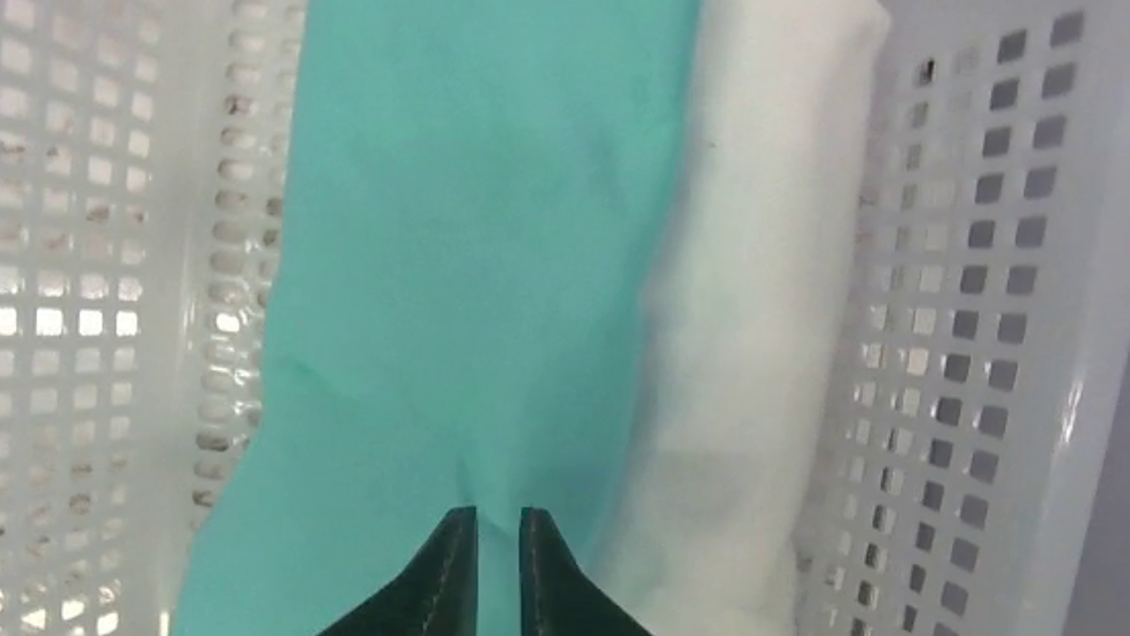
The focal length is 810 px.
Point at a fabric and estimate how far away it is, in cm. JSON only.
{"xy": [489, 129], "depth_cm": 18.2}
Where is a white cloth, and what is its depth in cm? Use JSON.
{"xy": [752, 279], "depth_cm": 19.8}
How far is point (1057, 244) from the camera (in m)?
0.167
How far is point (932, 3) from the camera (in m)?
0.188
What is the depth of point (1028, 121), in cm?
17.5
